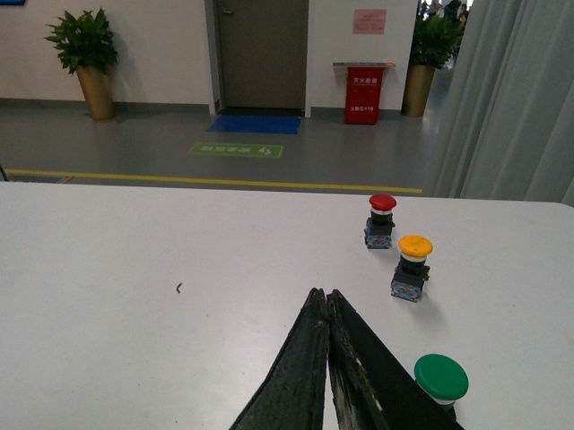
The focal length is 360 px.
Give the pixel coordinates of the yellow button.
=> [413, 267]
Point to the green button.
=> [440, 379]
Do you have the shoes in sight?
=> no
